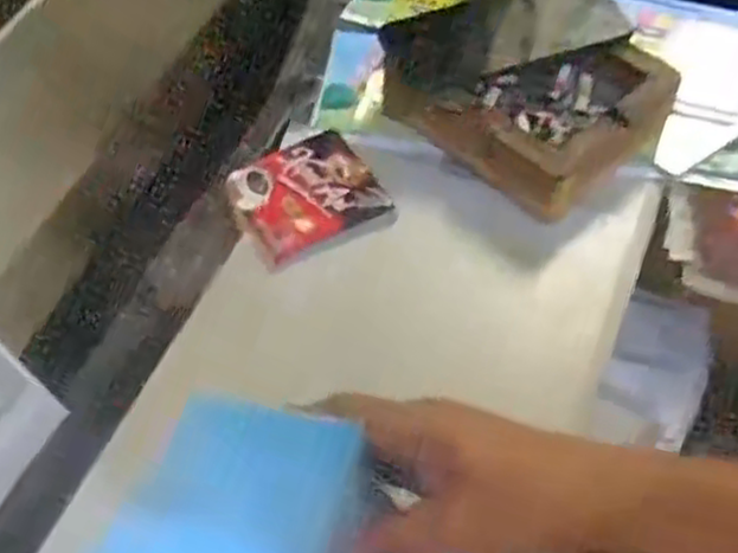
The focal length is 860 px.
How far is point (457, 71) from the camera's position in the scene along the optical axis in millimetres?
610

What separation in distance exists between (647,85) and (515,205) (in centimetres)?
11.4

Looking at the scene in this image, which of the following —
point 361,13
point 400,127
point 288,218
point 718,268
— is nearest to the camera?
point 288,218

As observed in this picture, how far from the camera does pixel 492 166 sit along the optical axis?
0.580 m

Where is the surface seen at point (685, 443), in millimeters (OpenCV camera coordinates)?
(375, 200, 1068)

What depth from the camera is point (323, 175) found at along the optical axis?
0.588 meters

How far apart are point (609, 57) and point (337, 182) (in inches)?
7.92

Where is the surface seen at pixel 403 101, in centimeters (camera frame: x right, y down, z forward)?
(2.4, -12.7, 63.2)

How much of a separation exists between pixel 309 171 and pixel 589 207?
18.6 centimetres

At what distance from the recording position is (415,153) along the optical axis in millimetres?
620

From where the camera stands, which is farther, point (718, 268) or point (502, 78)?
point (718, 268)

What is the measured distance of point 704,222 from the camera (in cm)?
100.7

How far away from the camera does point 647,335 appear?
3.501 ft

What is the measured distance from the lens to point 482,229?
584 mm

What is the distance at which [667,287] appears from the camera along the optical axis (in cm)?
104.8

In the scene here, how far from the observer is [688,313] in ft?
3.465

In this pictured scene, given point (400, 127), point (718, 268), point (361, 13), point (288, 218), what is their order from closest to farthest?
point (288, 218) → point (400, 127) → point (361, 13) → point (718, 268)

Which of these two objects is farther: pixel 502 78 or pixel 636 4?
pixel 636 4

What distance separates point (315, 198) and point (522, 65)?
168 millimetres

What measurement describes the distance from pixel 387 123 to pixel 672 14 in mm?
244

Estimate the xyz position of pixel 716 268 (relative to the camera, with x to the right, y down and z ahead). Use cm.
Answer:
(39.6, -0.9, 103.2)

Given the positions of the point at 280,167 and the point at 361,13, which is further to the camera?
the point at 361,13

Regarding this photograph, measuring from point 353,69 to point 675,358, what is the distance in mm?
610
